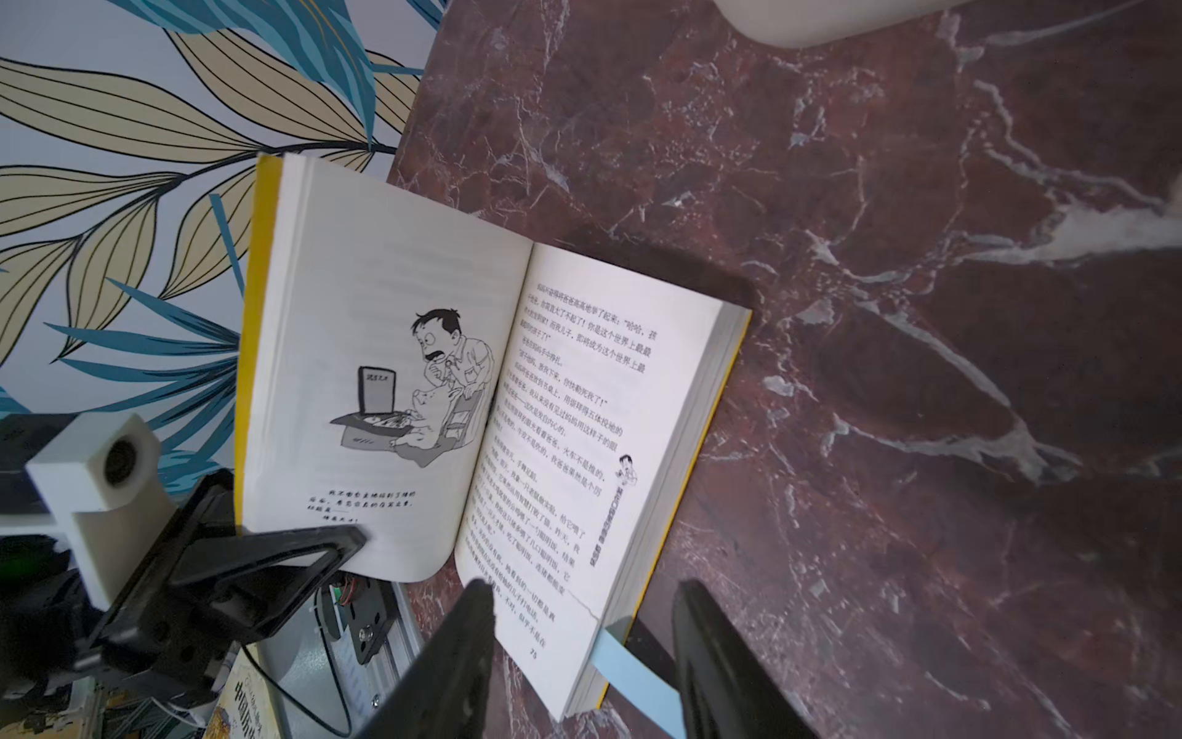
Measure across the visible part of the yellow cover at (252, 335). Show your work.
Real span: about 17.2 cm
Edges: (236, 522), (269, 156)
Span in pixels = sqrt((269 - 236)^2 + (522 - 156)^2) = 367 px
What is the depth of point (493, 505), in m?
0.256
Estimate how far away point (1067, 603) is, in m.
0.121
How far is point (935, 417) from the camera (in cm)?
14.4
